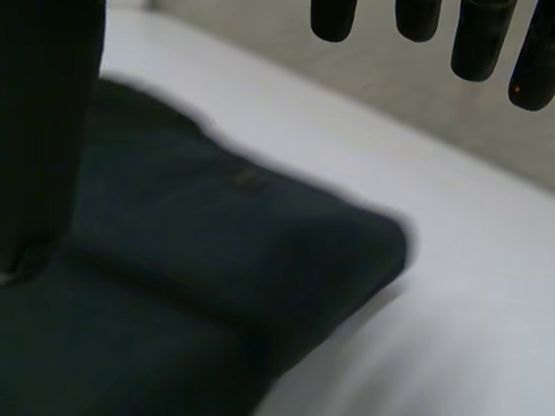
[INFO] depth of the spot at pixel (446, 263): 39.7 centimetres
[INFO] the spot at pixel (513, 238) depth value: 47.2 centimetres
[INFO] proximity winner the spot at pixel (348, 360) vs the spot at pixel (179, 36): the spot at pixel (348, 360)
